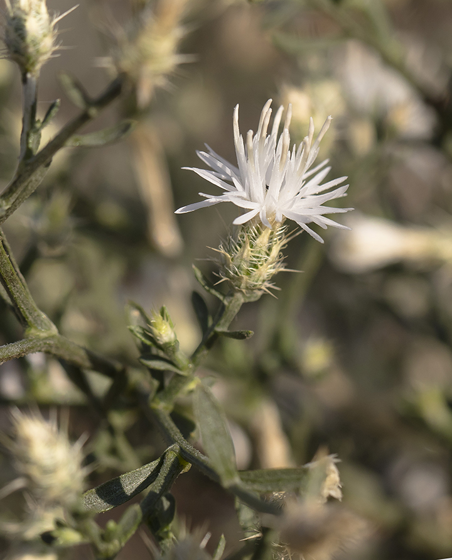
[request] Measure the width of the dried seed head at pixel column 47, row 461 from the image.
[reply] 10 mm.
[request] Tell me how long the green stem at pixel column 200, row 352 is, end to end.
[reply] 18 mm.
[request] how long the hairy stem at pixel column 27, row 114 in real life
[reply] 12 mm.
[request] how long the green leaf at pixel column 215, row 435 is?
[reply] 12 mm.
